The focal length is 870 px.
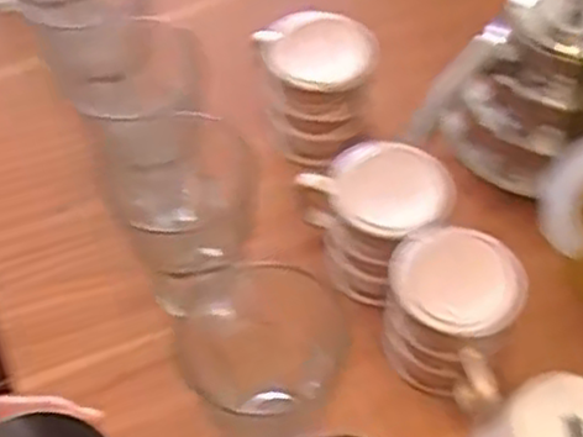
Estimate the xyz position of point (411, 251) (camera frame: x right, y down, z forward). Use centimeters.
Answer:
(7.2, 2.0, 52.0)

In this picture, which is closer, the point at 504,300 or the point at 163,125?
the point at 504,300

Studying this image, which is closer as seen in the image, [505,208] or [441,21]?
[505,208]

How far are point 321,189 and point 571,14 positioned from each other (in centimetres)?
20.0

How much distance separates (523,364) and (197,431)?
210mm

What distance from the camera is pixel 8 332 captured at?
60.4cm

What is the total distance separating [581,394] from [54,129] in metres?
0.466

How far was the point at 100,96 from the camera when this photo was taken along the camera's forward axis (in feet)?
2.046

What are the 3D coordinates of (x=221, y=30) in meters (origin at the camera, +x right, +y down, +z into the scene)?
(-0.063, -0.170, 0.805)

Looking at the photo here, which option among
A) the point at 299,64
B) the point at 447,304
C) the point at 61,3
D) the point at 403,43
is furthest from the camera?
the point at 403,43

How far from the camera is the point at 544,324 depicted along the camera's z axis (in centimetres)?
56.1

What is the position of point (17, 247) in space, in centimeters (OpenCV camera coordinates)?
(-20.1, 2.2, 64.5)

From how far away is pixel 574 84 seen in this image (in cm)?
58.2

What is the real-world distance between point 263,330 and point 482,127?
23.7 centimetres

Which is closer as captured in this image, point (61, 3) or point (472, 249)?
point (472, 249)

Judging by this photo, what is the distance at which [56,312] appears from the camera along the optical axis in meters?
0.612

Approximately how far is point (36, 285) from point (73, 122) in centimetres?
16.6

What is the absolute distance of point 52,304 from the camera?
0.616 m

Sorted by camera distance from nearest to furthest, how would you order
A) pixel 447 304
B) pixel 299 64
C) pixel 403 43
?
1. pixel 447 304
2. pixel 299 64
3. pixel 403 43

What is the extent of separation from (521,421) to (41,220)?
0.381m

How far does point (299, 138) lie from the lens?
65.1cm

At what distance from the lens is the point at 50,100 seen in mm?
747

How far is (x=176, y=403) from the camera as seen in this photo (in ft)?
1.853
